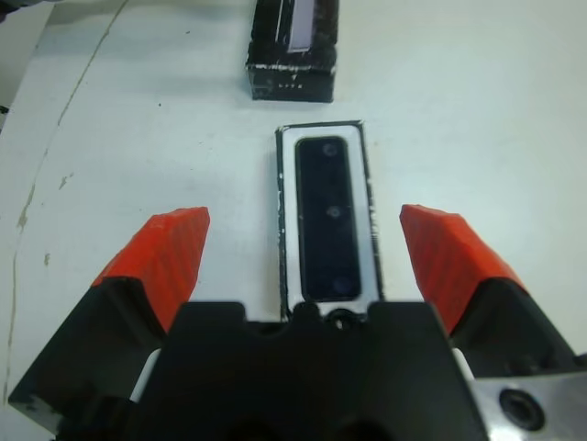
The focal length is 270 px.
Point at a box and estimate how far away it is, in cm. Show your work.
Location: (286, 225)
Endpoints: (317, 123), (332, 308)
Span in the image = √((332 − 317)² + (308 − 123)²) = 186 px
Real span ≈ 9.7 cm
Depth = focal length × real span / span in the image = 270 × 9.7 / 186 = 14.1 cm
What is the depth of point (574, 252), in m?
0.149
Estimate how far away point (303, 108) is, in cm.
17.6
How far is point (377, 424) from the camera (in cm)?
4.2
